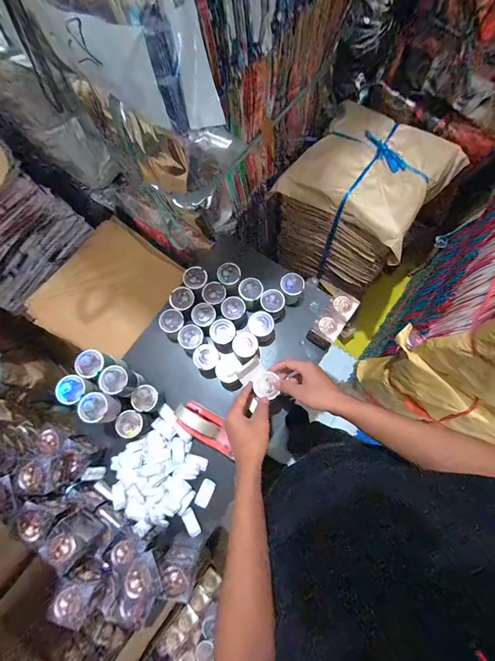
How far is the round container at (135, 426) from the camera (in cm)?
64.9
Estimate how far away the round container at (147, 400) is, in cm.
66.7
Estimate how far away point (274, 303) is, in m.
0.695
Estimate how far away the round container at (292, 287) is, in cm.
72.9
